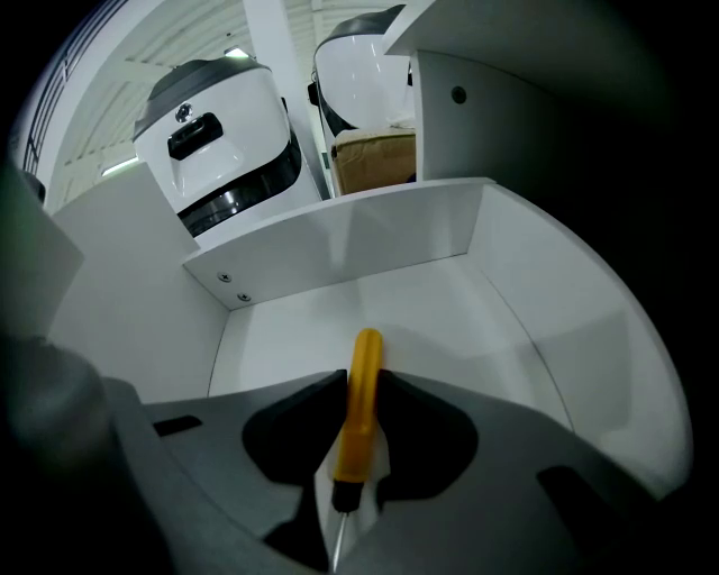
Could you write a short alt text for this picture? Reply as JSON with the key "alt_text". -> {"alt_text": "A gripper holds a tool above an empty white compartment, with large white and dark machines in the background."}
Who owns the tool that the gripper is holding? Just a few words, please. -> Can't tell from the photo.
Do you think the screwdriver @ (361, 405) or the open drawer @ (337, 258) is closer to the camera? -> screwdriver
Could you tell me how far apart the open drawer @ (337, 258) and the screwdriver @ (361, 405) really are (centimetres)? -> 12.0
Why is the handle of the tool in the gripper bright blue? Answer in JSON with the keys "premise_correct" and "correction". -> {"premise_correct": false, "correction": "The handle isn't blue; it is yellow-orange."}
Give me the depth of the point at (230, 193). Measure in centimetres. -> 40.2
is the camera less than 9 cm away from the point at (348, 366)
Write 1 for yes and 0 for no. -> 0
